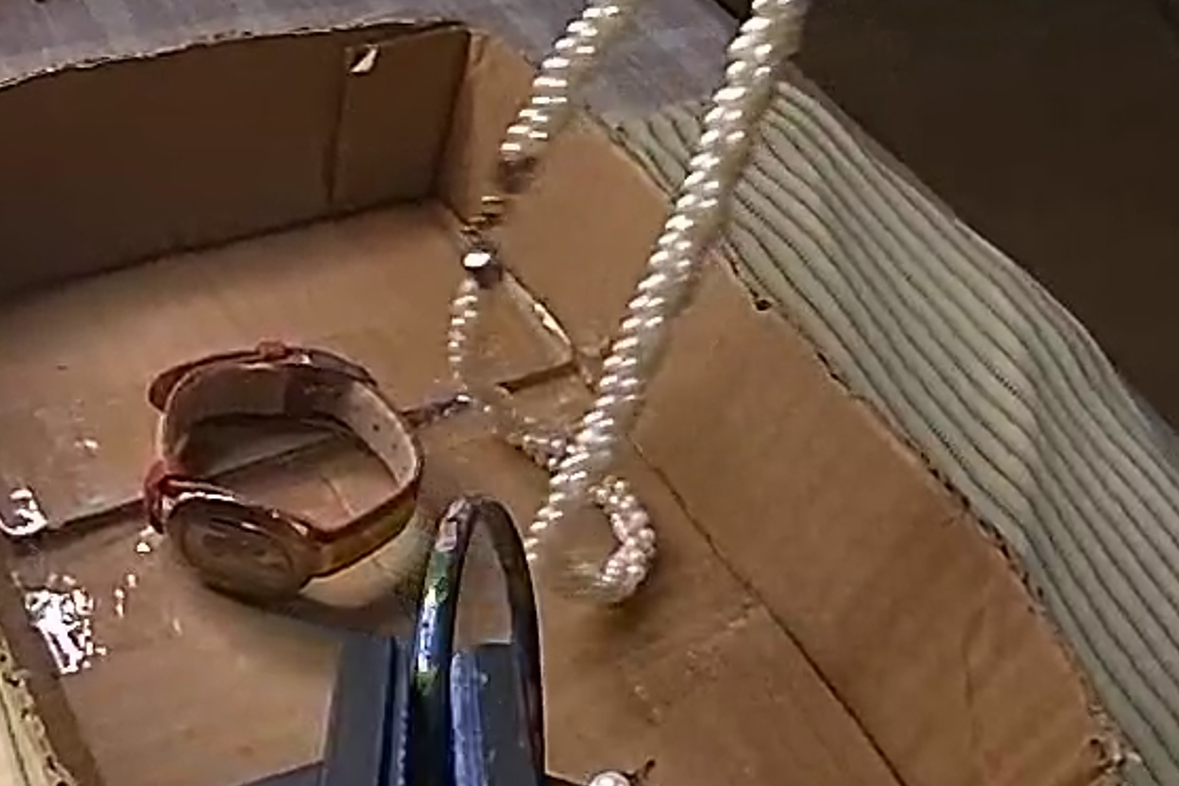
Prompt: Which half of a non-mirrored copy of this photo contains the part of the cardboard box seen at column 854, row 725, right or left?
Response: Right

Prompt: Tapping the brown-strapped wristwatch on its left edge sends it which way, toward the centre or away from the centre of the image?
Response: Toward the centre

